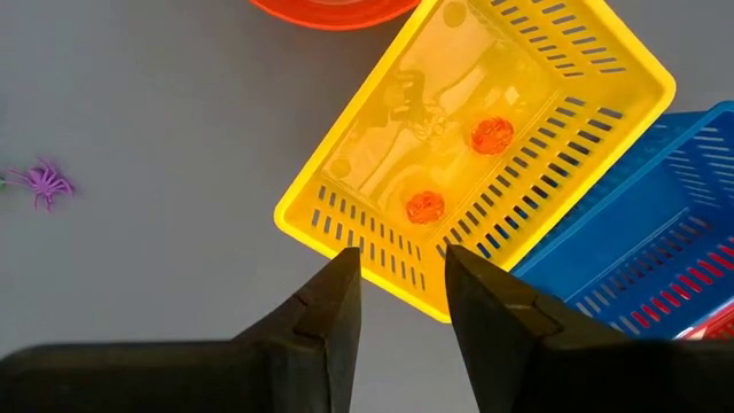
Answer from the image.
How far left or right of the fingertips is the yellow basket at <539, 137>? 3.4 in right
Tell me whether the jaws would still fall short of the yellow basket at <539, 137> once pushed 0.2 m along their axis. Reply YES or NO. NO
